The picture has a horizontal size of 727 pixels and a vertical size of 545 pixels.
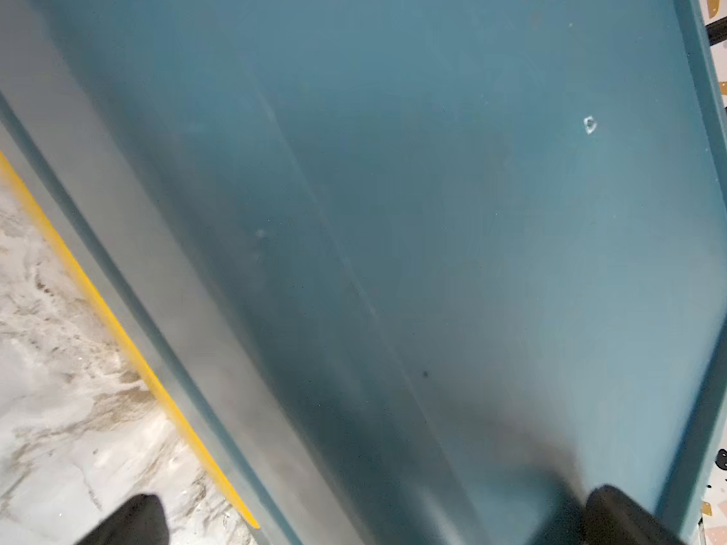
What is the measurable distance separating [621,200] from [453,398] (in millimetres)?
77

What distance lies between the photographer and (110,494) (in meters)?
0.23

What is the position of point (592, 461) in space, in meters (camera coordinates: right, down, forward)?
(0.053, 0.041, 0.098)

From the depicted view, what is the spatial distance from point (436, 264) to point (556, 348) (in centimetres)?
4.0

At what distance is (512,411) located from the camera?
81 mm

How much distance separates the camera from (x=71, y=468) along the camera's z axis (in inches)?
8.74

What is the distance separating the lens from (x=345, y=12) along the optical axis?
0.06 metres

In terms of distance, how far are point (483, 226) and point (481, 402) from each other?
0.097ft

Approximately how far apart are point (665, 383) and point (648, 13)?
104 mm

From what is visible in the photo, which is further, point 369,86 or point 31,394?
point 31,394

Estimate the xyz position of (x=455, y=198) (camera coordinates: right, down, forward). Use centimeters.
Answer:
(1.6, -1.2, 7.5)

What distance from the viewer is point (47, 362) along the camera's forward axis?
219 mm

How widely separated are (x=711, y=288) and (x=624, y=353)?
0.232 feet

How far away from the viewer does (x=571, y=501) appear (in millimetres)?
92

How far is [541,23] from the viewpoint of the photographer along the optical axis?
0.09 metres

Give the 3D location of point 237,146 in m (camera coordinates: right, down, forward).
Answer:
(-0.015, -0.014, 0.050)

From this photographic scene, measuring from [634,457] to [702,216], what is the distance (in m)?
0.09

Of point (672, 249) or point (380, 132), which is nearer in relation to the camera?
point (380, 132)

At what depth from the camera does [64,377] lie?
0.22 meters

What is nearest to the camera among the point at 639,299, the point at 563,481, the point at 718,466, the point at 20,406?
the point at 563,481

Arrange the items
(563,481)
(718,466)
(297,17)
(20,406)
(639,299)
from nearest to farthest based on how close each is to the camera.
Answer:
(297,17), (563,481), (639,299), (20,406), (718,466)

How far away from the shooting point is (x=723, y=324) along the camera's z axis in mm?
156
